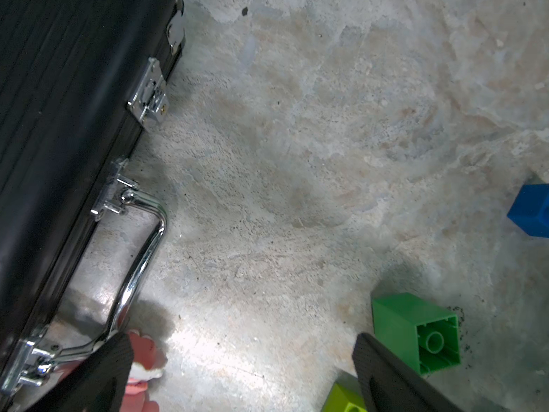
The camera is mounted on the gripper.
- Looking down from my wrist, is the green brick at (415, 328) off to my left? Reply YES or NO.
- NO
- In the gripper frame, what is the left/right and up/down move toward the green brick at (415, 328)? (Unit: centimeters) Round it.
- Move 11 centimeters to the right and 4 centimeters down.
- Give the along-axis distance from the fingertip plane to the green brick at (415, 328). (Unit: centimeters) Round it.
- That'd be 4 centimeters.
